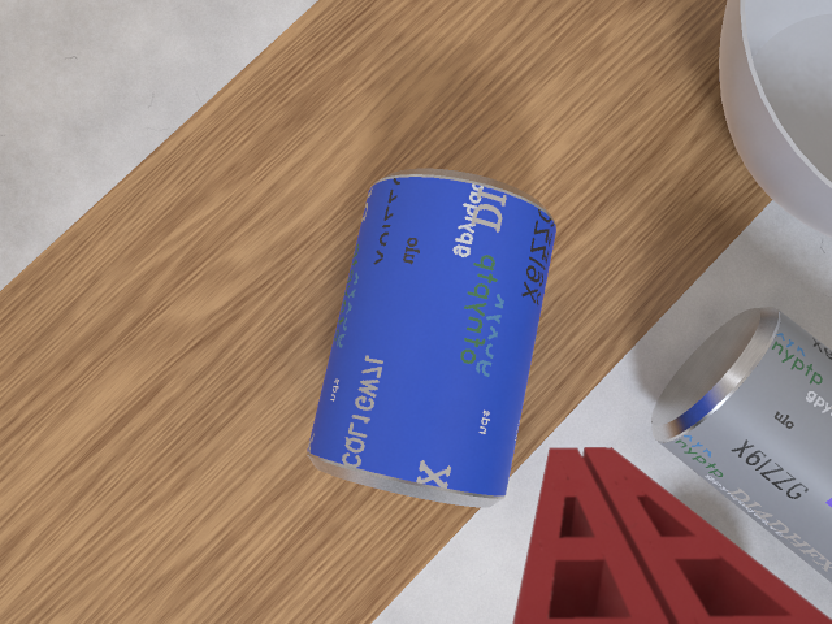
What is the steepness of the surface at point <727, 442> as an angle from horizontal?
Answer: Approx. 45 deg
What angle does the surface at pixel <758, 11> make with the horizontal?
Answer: Approx. 59 deg
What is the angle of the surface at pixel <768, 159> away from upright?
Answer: Approx. 12 deg
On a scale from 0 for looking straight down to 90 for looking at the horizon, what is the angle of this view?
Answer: Approx. 9 deg
